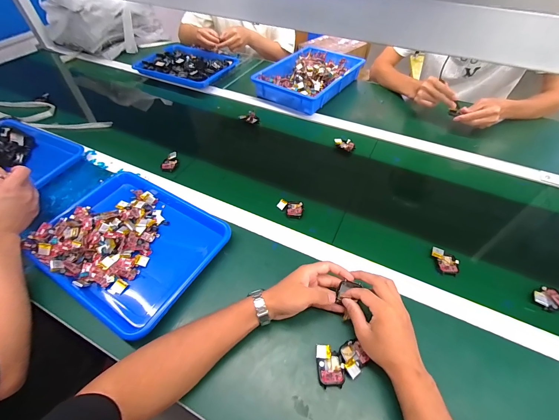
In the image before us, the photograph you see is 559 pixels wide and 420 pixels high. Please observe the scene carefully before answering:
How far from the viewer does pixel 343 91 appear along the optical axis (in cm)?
91.1

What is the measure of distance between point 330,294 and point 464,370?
8.76 inches

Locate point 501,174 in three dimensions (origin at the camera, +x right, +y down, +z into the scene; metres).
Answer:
(0.556, -0.089, 0.683)

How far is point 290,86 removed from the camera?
88.8 cm

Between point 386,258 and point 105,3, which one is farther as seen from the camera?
point 105,3

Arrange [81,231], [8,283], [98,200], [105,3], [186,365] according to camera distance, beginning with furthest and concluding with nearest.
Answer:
[105,3]
[98,200]
[81,231]
[8,283]
[186,365]

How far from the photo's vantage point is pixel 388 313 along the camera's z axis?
1.190 feet

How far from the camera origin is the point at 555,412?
14.35 inches

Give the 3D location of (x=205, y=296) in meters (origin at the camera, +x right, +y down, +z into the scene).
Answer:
(-0.137, 0.159, 0.502)

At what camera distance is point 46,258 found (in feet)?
1.60

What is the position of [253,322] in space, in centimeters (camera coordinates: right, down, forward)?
(-3.8, 16.6, 40.3)

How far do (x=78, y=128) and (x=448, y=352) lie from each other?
103.9 centimetres

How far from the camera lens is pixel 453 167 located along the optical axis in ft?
2.33

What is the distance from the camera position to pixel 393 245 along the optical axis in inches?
21.41

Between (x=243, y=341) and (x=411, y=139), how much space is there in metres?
0.68

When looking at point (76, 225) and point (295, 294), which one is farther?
point (76, 225)

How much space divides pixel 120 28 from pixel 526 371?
149.6 cm

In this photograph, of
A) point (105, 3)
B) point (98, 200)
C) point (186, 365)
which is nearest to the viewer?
point (186, 365)

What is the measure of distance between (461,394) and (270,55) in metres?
1.14

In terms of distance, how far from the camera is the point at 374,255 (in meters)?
0.55

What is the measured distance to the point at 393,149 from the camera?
28.54 inches

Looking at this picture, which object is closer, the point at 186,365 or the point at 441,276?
the point at 186,365

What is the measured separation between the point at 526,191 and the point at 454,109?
10.92 inches
